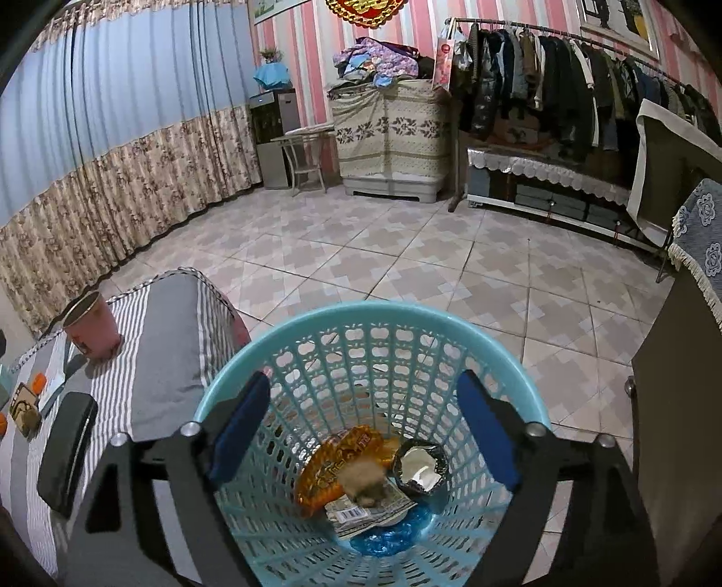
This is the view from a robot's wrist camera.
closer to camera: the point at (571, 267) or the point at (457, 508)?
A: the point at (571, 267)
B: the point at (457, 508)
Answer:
B
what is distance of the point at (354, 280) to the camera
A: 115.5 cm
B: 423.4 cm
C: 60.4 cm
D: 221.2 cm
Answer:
A
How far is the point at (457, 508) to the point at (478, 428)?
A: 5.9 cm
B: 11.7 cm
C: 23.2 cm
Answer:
C
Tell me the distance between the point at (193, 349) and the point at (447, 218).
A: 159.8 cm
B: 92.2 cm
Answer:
A
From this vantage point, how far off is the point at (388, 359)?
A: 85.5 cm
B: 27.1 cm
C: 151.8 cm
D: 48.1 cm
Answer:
B
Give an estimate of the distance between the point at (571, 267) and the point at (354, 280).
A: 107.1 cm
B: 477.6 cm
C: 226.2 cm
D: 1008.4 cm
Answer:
A
